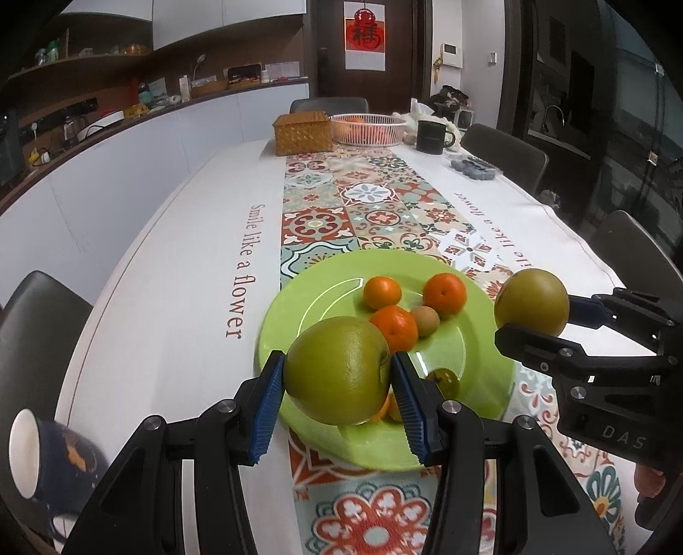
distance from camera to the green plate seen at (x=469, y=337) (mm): 219
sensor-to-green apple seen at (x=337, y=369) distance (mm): 94
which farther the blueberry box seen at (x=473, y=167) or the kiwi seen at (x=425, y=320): blueberry box
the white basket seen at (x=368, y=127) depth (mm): 648
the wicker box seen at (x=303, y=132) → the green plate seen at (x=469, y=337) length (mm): 651
